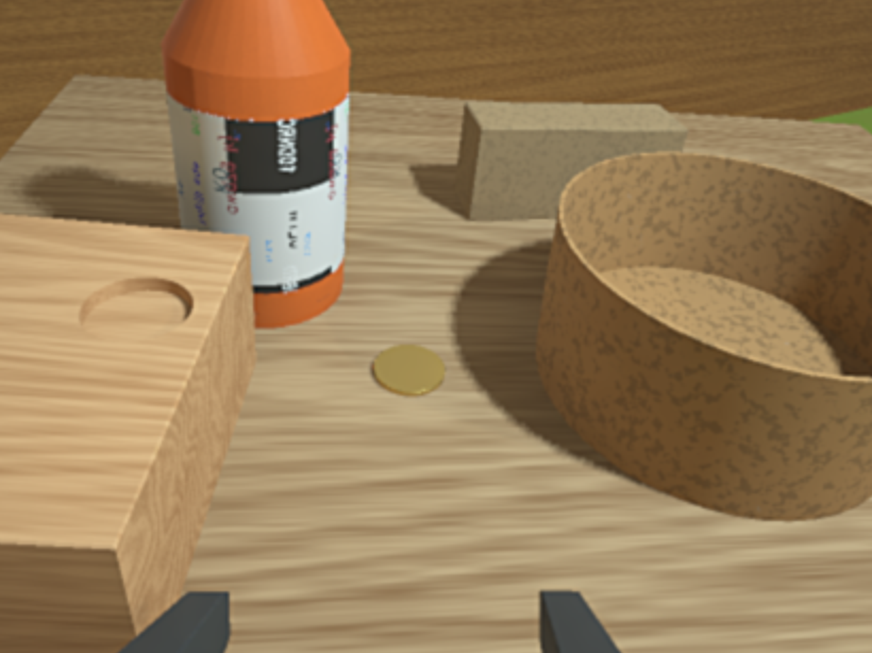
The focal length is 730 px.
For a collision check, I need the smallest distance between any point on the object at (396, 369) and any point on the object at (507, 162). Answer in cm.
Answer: 9.4 cm.
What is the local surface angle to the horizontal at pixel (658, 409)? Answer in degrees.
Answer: 88 deg.
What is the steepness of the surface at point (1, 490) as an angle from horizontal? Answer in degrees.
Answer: 0 deg.
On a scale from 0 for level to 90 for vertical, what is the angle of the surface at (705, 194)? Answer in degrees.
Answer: 88 deg.
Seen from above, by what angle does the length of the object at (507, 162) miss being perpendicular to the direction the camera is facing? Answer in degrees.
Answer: 13 deg.
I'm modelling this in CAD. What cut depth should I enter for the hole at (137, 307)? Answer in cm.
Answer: 0.4 cm.
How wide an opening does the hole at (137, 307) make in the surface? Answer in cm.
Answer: 2.6 cm.
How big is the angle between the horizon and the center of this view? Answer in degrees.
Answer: 38 deg.
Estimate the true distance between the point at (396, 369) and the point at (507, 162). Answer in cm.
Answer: 11.9 cm.
